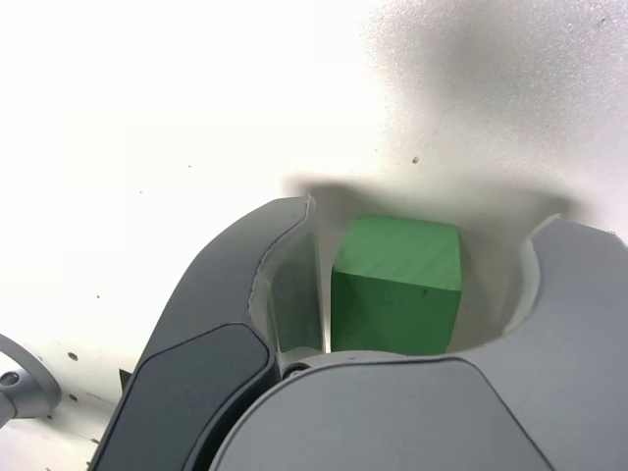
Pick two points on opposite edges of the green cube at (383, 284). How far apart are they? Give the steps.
Physical span ≈ 3.9 cm
Edges: (332, 282), (460, 288)
Span in the image = √((460 − 332)² + (288 − 282)²) = 128 px
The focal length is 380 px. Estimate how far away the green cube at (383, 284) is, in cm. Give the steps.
Distance from the camera = focal length × physical span ÷ span in the image = 380 × 3.9 ÷ 128 = 11.6 cm
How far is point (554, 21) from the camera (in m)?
0.104
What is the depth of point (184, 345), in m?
0.072
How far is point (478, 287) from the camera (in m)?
0.155
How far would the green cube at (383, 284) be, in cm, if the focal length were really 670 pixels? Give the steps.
Distance from the camera = focal length × physical span ÷ span in the image = 670 × 3.9 ÷ 128 = 20.4 cm
